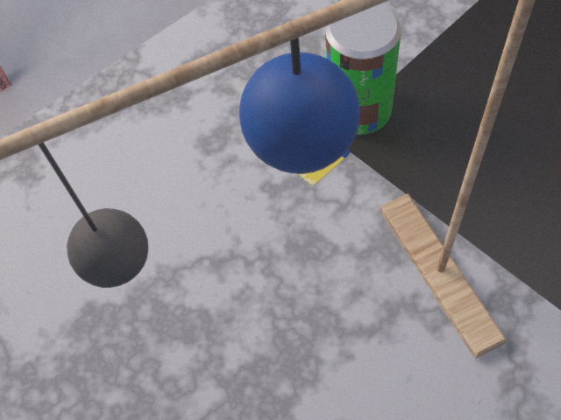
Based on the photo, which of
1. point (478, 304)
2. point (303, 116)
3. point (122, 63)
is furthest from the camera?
point (122, 63)

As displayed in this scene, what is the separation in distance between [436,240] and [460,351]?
100mm

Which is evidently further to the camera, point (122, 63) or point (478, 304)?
point (122, 63)

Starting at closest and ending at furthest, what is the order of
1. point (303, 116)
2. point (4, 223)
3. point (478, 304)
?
point (303, 116)
point (478, 304)
point (4, 223)

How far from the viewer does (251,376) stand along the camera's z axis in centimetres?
60.7

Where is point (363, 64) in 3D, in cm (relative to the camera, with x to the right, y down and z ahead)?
(7.1, -12.6, 62.1)

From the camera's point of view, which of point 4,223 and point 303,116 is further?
point 4,223

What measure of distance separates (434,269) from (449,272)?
0.042ft

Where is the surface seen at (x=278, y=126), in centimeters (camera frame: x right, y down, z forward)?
(-0.1, -3.7, 31.5)

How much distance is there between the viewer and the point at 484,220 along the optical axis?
0.664 metres

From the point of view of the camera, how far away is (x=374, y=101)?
2.199ft

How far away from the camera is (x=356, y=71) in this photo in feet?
2.067

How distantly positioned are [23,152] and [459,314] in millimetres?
457

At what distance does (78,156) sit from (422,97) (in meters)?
0.354

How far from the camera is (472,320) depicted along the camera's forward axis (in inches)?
23.86

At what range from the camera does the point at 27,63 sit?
197.8 cm

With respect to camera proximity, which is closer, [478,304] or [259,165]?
[478,304]

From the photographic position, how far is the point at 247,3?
0.815 m

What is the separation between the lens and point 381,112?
692 millimetres

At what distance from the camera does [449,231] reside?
56.4 centimetres

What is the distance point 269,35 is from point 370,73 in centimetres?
35.8

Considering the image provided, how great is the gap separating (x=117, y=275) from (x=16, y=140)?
0.323 feet

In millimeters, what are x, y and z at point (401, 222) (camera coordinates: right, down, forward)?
(110, 12, 655)
